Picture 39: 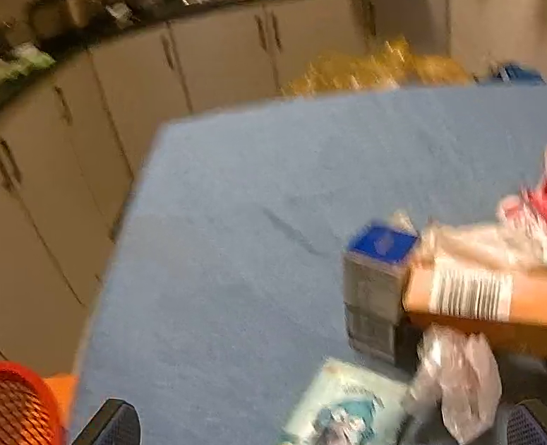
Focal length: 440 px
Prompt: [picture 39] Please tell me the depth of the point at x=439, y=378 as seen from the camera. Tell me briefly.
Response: Estimated at 18.6 centimeters.

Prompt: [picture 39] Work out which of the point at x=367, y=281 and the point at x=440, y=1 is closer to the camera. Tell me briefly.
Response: The point at x=367, y=281 is closer.

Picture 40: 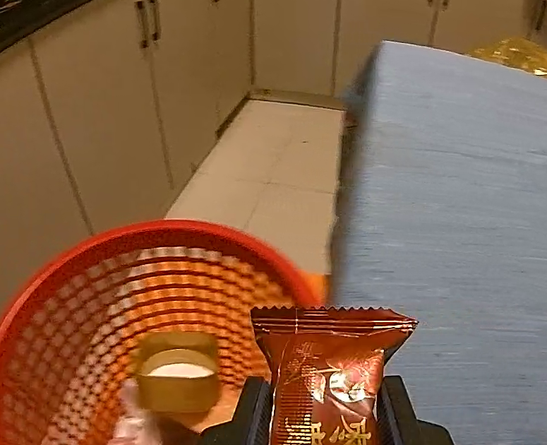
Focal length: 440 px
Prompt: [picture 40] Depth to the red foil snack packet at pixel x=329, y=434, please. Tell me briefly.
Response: The red foil snack packet at pixel x=329, y=434 sits about 9.3 centimeters away.

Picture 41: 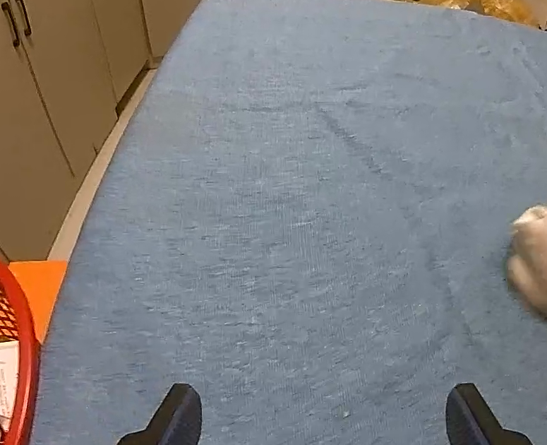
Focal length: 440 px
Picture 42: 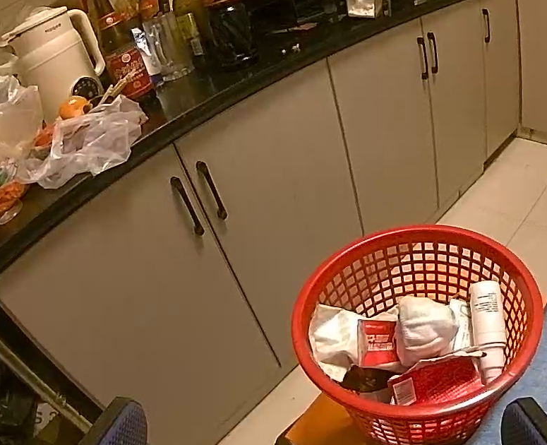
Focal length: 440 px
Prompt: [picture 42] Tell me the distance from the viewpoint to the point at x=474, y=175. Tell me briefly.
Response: About 155.8 centimeters from the camera.

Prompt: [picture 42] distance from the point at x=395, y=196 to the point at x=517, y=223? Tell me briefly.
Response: Straight line: 51.5 centimeters.

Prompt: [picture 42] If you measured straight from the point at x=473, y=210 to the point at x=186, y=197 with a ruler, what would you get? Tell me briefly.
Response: Close to 112.8 centimeters.

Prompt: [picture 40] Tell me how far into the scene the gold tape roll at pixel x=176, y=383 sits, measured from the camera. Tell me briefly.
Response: About 27.8 centimeters.

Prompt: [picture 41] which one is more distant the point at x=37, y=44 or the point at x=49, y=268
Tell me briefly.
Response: the point at x=37, y=44

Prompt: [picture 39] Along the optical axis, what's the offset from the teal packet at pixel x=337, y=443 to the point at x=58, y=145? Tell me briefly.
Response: 112.4 centimeters behind.

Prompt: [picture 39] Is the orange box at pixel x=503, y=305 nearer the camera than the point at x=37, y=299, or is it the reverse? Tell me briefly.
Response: It looks like the orange box at pixel x=503, y=305 is nearer.

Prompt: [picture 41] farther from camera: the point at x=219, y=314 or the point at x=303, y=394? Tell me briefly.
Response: The point at x=219, y=314 is further away.

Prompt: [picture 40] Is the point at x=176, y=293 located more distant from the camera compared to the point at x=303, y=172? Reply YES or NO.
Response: NO

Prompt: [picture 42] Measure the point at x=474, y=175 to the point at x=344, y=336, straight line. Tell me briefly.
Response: The distance is about 144.1 centimeters.

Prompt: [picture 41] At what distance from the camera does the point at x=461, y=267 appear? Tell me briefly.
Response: It's about 23.3 centimeters away.

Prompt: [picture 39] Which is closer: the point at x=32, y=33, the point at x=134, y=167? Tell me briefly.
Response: It looks like the point at x=32, y=33 is nearer.

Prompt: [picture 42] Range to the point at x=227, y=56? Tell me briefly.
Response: Close to 81.9 centimeters.

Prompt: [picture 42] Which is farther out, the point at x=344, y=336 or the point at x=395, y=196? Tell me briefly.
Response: The point at x=395, y=196.

